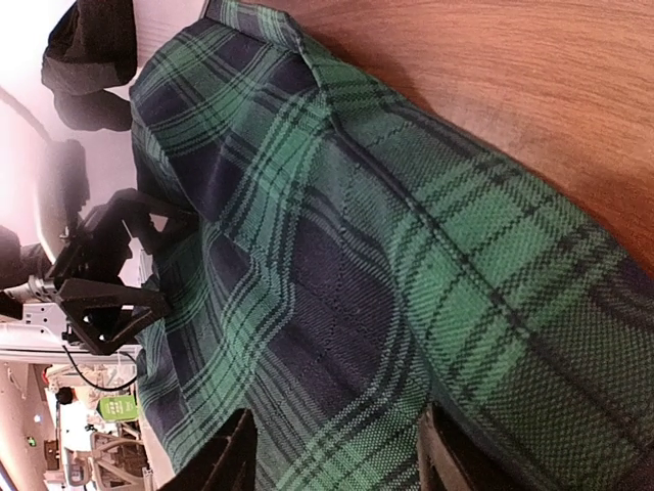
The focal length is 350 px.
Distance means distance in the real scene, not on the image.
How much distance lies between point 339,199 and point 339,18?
0.107 meters

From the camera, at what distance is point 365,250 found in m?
0.109

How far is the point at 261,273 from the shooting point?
0.148m

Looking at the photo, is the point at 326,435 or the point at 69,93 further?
the point at 69,93

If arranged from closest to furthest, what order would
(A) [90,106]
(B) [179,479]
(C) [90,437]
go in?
(B) [179,479], (A) [90,106], (C) [90,437]

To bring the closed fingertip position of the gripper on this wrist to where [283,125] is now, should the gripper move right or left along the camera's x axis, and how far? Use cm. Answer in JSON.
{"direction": "left", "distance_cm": 2.2}

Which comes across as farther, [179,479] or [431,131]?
[431,131]

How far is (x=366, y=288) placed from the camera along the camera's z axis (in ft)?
0.358

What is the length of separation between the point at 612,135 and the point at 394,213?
63mm

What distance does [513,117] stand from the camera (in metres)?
0.084

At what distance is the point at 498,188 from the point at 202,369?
175 mm

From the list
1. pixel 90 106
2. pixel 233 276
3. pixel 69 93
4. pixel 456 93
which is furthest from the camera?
pixel 90 106

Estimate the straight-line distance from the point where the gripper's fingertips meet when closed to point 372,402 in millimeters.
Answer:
15

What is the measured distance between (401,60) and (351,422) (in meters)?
0.132

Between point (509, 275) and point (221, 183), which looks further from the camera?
point (221, 183)

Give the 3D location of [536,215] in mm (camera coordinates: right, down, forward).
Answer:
(50, -7, 74)

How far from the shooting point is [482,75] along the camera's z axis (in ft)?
0.301

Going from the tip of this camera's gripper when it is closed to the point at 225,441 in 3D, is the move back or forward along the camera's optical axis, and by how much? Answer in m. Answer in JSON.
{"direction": "back", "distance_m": 0.020}

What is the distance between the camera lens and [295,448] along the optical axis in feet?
0.374

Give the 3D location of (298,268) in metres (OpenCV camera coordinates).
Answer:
(-0.012, 0.009, 0.130)

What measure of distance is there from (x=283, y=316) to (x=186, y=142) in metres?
0.124

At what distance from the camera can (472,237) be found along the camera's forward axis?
0.264 ft

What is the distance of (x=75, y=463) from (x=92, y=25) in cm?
239.2

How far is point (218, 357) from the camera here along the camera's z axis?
0.170 metres

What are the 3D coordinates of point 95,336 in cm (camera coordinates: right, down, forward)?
(-16.9, 6.6, 20.2)

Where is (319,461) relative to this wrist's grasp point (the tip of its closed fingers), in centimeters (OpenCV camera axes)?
(-0.6, 2.2, 1.3)

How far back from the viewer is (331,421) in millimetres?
108
